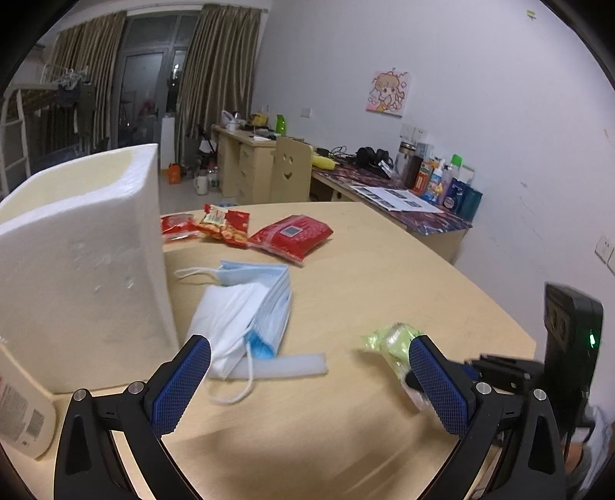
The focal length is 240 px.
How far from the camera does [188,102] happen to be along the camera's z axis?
2327mm

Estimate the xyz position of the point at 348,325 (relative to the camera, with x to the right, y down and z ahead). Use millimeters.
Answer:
(46, 67, 267)

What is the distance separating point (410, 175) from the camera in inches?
39.75

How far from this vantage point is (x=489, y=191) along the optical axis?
78.6 centimetres

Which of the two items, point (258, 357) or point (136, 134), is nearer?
point (258, 357)

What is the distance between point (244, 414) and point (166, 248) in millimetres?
266

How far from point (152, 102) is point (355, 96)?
2918 mm

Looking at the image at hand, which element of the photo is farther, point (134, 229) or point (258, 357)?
point (258, 357)

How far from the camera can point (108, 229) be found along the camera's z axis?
0.271 ft

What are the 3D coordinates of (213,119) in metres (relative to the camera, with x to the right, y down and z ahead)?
(-1.367, -2.106, 2.690)

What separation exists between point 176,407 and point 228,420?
0.11m

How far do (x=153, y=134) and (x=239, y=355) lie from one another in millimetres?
3744

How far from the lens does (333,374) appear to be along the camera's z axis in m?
0.21

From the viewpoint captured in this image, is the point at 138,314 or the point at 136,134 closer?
the point at 138,314

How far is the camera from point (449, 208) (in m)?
0.90

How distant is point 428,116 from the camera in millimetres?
930

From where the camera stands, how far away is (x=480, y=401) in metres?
0.06

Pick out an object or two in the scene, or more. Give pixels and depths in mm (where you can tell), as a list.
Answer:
- cluttered desk (403, 200): 792 mm
- white foam strip (284, 363): 198 mm
- white foam box (77, 261)
- red wipes pack (292, 234): 337 mm
